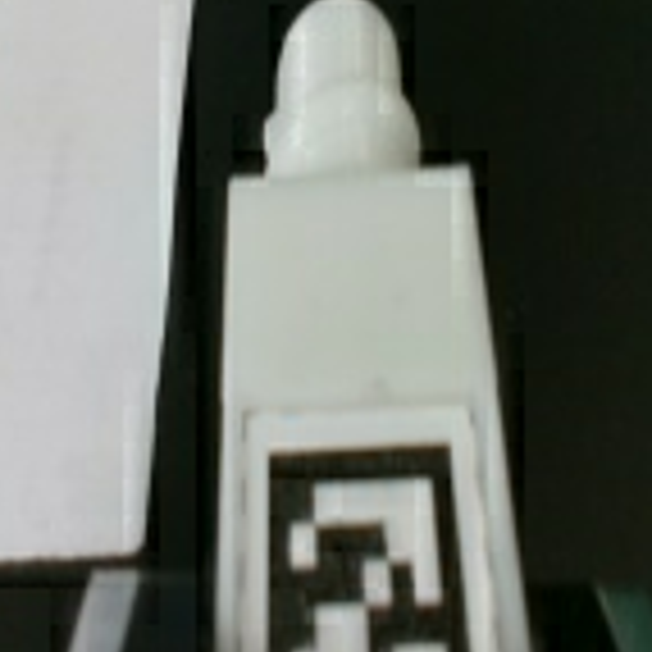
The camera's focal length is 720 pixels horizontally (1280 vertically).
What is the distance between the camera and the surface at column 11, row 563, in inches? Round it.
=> Estimated at 4 in.
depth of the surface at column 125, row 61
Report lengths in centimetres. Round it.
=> Close to 14 cm.
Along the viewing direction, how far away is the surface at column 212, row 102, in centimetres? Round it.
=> 14 cm from the camera.
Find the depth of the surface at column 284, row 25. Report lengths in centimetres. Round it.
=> 14 cm, roughly.
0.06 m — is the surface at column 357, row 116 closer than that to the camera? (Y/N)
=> N
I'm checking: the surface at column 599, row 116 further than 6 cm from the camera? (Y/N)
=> Y
